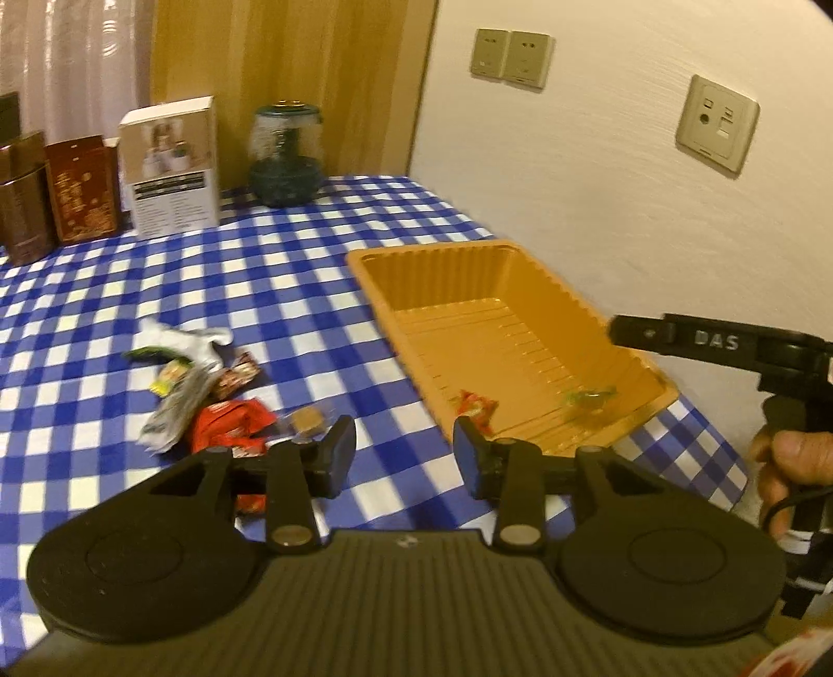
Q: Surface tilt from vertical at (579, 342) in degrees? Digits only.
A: 12
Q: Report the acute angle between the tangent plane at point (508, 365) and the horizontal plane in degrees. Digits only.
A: 0
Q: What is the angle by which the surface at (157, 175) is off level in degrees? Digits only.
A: 90
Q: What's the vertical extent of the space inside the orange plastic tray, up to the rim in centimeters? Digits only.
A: 6
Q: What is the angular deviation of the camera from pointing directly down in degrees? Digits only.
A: 50
